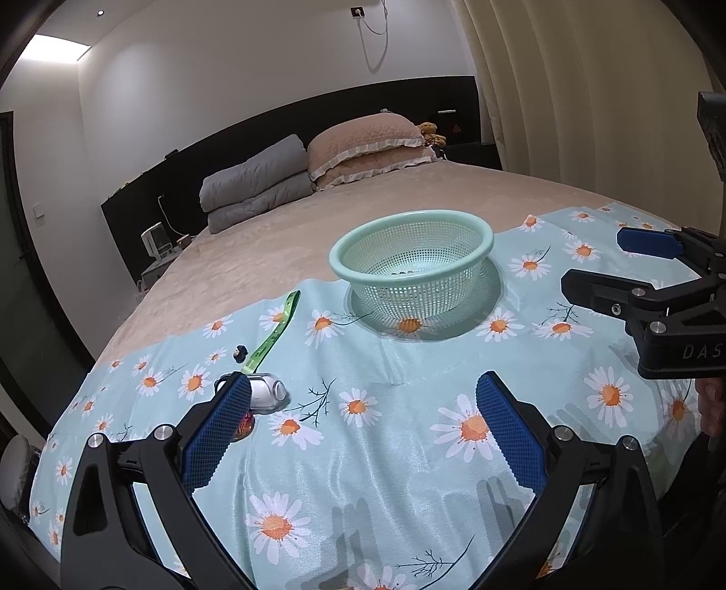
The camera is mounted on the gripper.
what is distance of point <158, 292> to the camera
Roughly 0.737 m
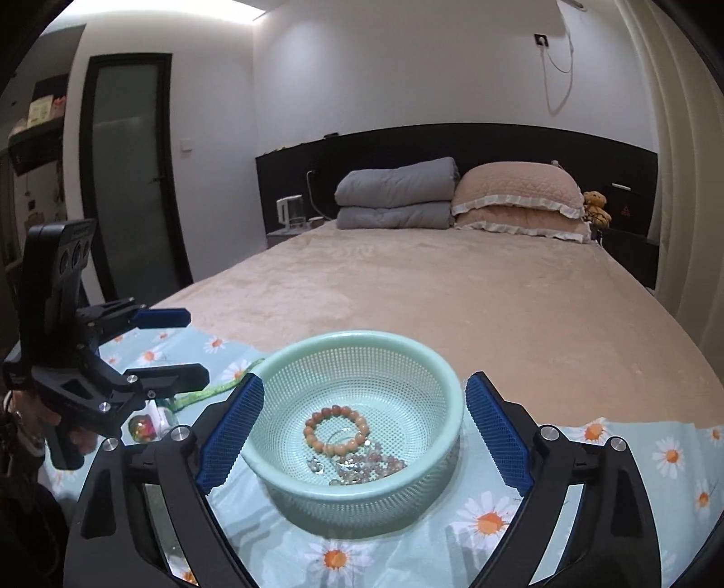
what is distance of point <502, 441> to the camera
Roughly 0.077 m
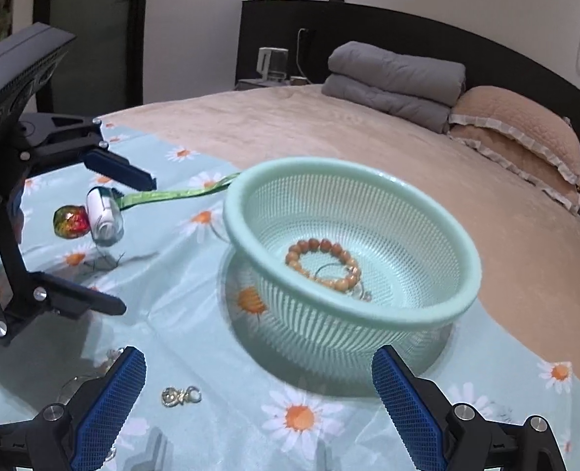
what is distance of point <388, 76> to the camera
Roughly 1.164 m
